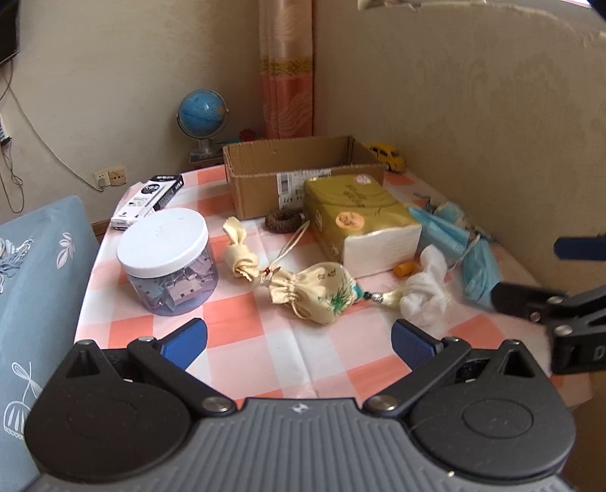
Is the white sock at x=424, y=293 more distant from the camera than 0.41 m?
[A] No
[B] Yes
A
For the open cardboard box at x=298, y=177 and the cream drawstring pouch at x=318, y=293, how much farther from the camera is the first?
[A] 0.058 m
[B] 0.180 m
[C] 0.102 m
C
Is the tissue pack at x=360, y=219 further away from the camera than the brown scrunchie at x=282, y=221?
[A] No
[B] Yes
A
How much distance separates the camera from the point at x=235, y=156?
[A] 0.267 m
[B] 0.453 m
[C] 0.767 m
B
